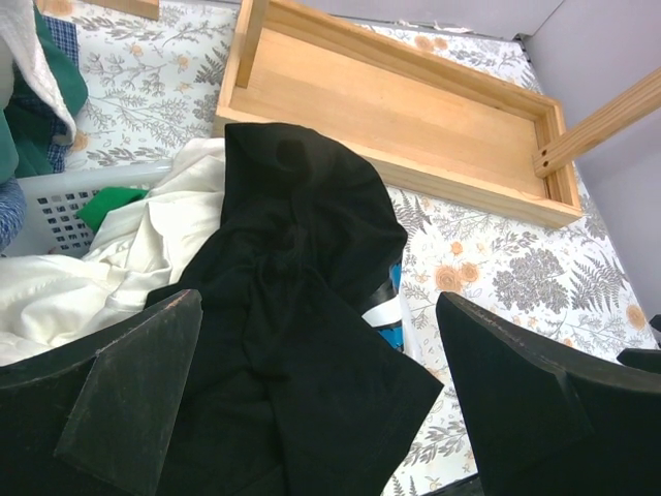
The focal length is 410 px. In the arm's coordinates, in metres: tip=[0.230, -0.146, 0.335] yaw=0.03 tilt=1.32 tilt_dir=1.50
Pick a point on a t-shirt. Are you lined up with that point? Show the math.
T-shirt: at (298, 270)
Spot straight below the gripper: (244, 359)
Error right in the image ≈ 0.037 m
Error up in the image ≈ 0.071 m
Image right, in the arm's axes = (cos(yaw), sin(yaw)) = (cos(0.03), sin(0.03)) = (1.000, 0.030)
Image up, in the arm's axes = (-sin(yaw), cos(yaw)) = (-0.030, 1.000)
Move = error right × image right + error up × image up = 0.037 × (1.000, 0.030) + 0.071 × (-0.030, 1.000) = (0.035, 0.072) m
Target = tip + move = (0.230, -0.146) + (0.035, 0.072) = (0.265, -0.074) m
Length of the move = √(0.035² + 0.072²) = 0.080 m
Lined up (within 0.02 m)? 0.080 ≥ 0.02, so no
